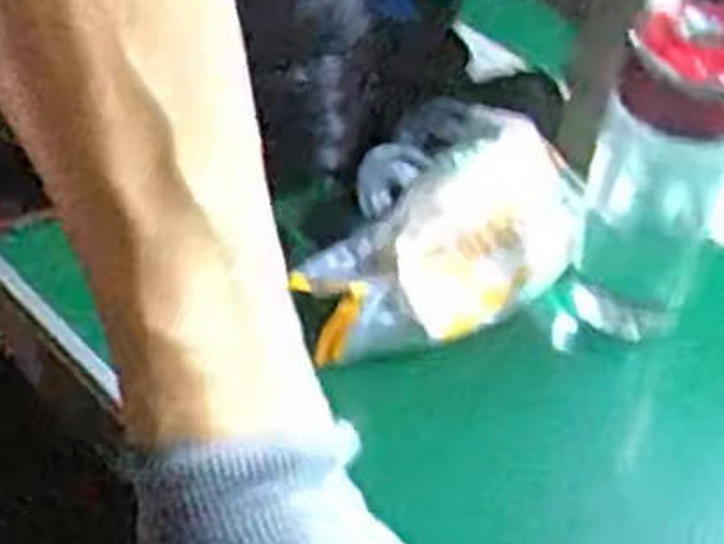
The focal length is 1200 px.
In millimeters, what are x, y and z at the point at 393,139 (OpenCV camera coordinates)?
(18, -77, 698)

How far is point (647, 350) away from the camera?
0.650 m

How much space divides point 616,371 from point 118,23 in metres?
0.437

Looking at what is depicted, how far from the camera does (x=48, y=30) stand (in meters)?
0.259

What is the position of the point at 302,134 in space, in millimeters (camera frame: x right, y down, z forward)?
(-35, -81, 702)

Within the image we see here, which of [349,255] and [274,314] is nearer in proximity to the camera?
[274,314]

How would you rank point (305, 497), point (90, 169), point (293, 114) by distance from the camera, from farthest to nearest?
point (293, 114)
point (305, 497)
point (90, 169)

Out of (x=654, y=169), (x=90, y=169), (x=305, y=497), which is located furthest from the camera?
(x=654, y=169)

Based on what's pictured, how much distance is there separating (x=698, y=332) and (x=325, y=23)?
0.260 meters

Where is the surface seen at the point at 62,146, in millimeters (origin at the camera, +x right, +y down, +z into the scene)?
(-69, -29, 274)

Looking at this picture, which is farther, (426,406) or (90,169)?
(426,406)

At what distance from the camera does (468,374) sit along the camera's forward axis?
652mm

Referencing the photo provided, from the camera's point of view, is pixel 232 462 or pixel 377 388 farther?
pixel 377 388

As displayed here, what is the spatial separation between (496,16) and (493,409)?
0.327m

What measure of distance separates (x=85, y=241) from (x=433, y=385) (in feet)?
1.253

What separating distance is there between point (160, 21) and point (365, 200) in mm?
418

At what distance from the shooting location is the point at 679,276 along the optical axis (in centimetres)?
64.1

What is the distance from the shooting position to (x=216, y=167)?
0.289 meters

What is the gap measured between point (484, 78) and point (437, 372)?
24.1 cm

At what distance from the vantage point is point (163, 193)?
10.96 inches

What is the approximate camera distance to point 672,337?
2.132 feet

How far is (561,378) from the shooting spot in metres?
0.645

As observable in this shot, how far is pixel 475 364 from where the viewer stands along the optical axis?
65.5cm
